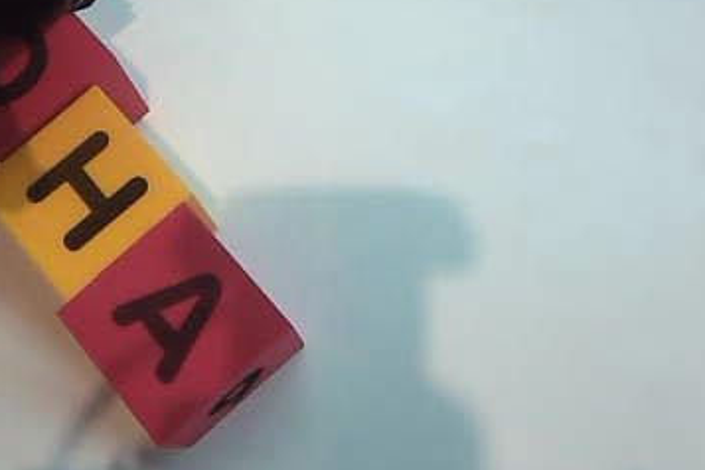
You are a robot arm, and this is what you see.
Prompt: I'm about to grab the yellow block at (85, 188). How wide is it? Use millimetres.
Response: I'd put it at 49 mm.

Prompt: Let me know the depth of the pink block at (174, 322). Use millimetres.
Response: Maybe 260 mm.

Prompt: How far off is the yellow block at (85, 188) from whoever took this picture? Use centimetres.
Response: Close to 27.7 cm.

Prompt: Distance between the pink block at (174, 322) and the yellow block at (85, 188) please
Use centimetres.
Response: My estimate is 5.1 cm.

